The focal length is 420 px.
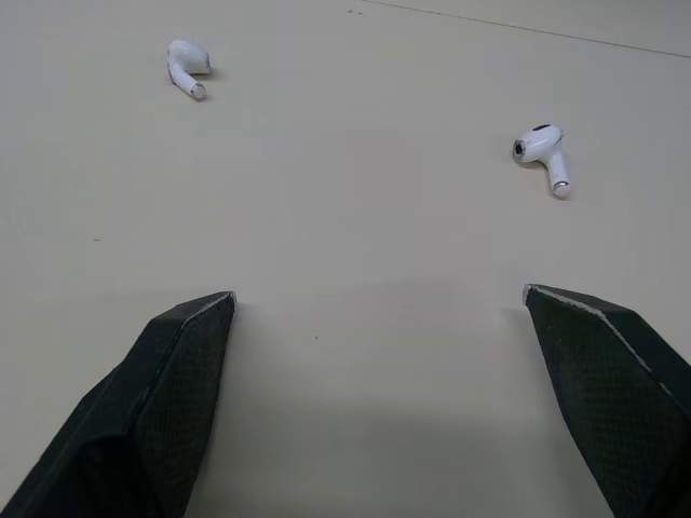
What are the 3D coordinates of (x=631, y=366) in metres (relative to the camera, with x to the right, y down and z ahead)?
(0.045, 0.017, 0.065)

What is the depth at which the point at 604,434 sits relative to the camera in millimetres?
71

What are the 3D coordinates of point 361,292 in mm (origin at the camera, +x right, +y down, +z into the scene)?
(5, 10, 125)

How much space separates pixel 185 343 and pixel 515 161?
0.144 meters

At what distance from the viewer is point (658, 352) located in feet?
0.212

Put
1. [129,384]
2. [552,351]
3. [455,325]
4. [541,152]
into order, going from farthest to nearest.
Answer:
[541,152] → [455,325] → [552,351] → [129,384]

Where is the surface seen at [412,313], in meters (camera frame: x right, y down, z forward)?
(0.020, 0.016, 0.122)

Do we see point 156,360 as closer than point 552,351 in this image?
Yes

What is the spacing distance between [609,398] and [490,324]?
52 mm

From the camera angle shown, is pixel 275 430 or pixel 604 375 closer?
pixel 604 375

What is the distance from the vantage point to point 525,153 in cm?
15.9

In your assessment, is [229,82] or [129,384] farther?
[229,82]

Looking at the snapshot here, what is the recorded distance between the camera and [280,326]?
0.116m

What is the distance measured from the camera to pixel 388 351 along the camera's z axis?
11.5cm

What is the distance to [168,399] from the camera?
0.213 ft

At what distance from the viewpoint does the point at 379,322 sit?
0.396 ft

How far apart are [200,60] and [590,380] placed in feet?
0.595

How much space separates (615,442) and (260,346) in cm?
8.0

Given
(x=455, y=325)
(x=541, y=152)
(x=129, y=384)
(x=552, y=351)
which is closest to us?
(x=129, y=384)

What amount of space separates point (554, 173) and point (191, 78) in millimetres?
150

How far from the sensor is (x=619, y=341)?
0.068 meters

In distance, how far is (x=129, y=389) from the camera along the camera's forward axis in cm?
6.1
